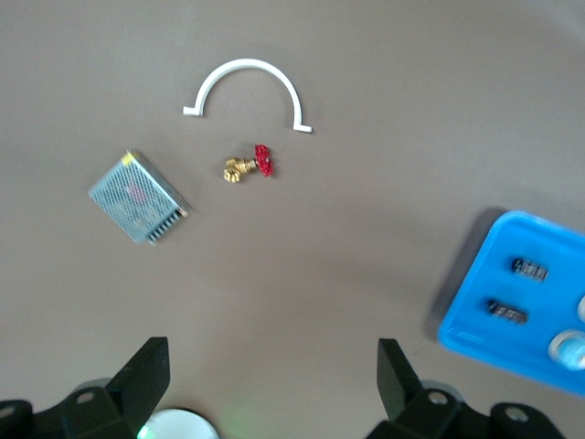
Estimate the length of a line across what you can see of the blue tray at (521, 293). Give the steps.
True size ≈ 26.5 cm
Edges: (509, 369), (559, 226)
Apparent size = √((559 - 509)² + (369 - 226)²) = 151 px
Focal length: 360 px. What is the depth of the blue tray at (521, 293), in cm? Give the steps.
Depth = focal length · true size / apparent size = 360 · 26.5 / 151 = 63.2 cm
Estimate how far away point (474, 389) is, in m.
0.673
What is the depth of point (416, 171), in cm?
58.1
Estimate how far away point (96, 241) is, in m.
0.618
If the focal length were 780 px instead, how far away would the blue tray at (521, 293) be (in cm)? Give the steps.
Depth = focal length · true size / apparent size = 780 · 26.5 / 151 = 136.9 cm
